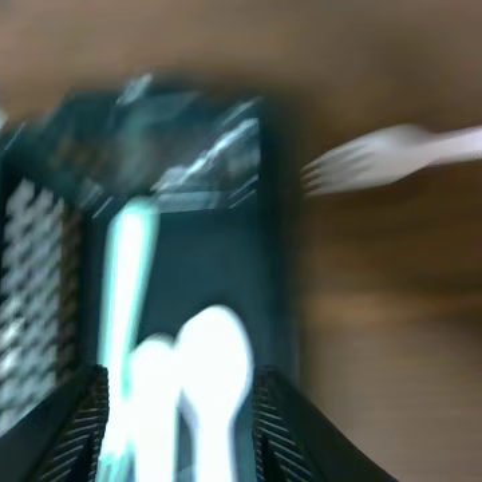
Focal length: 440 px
Tell me the sideways offset of the fork located at [398, 149] relative to the end effector. Roughly is fine. -> Right by 12 cm.
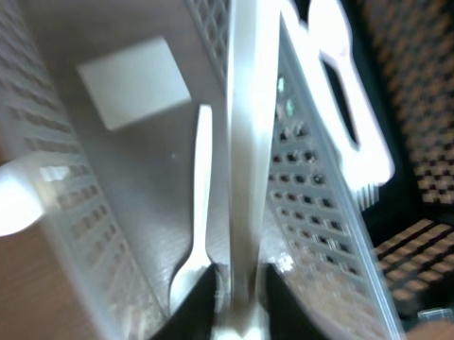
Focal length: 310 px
Tell me the sideways offset of the spoon located at [194, 267] relative to the end effector. Roughly is fine. -> Left by 3 cm.
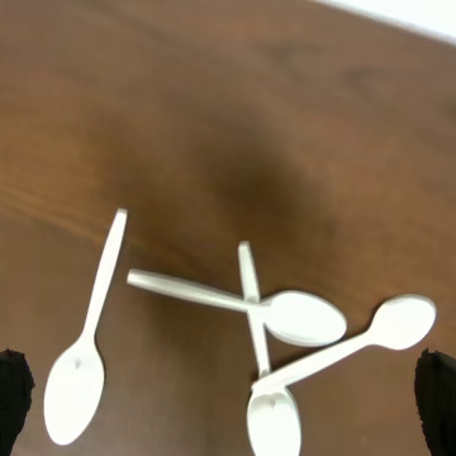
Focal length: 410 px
Tell me the sideways offset of the spoon located at [72, 393] relative to the end effector. Roughly is fine. -> Left by 10 cm.
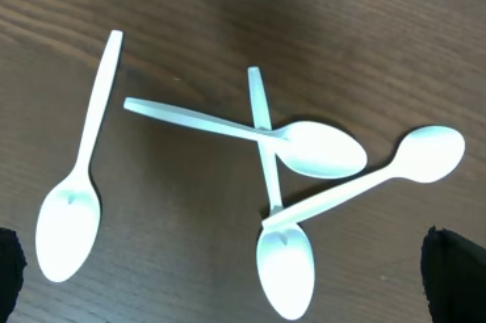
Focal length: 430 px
Tell me the sideways offset of the spoon located at [70, 213] relative to the end effector. Roughly is fine. -> Left by 9 cm.
